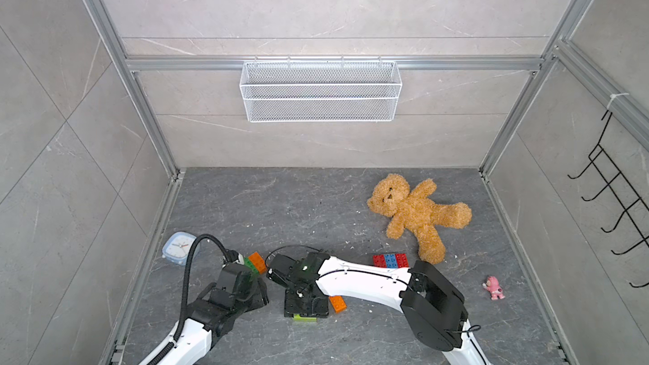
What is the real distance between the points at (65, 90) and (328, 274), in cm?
71.3
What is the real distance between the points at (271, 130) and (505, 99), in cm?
76.8
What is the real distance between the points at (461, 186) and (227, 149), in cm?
86.4
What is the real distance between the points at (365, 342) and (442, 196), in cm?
58.8
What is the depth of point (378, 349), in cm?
83.0
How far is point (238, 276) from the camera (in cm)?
65.9
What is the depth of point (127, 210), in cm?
98.5
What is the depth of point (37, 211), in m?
0.664
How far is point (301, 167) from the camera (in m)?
1.239
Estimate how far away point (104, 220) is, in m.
0.876
